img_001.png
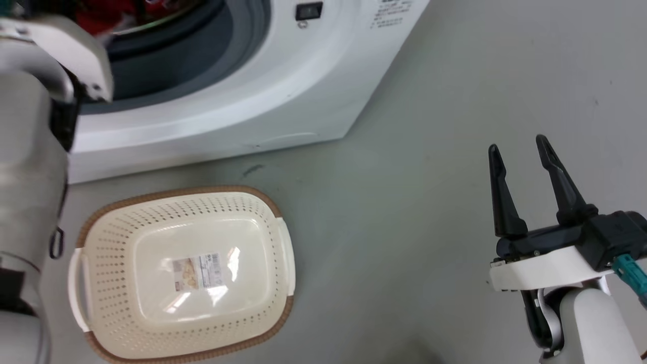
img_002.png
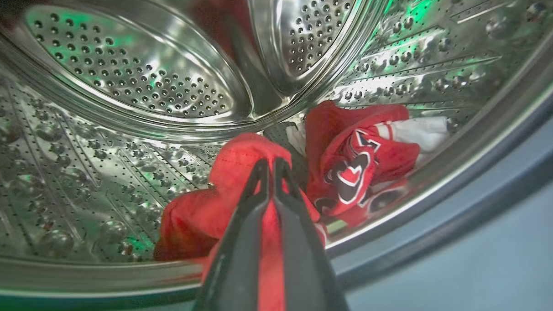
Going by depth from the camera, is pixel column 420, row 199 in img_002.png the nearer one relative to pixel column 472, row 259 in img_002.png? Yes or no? no
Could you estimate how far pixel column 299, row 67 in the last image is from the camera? roughly 394 mm
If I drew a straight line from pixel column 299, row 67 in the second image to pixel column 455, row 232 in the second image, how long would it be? roughly 333 mm
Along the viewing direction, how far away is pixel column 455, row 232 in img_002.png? roughly 144 mm
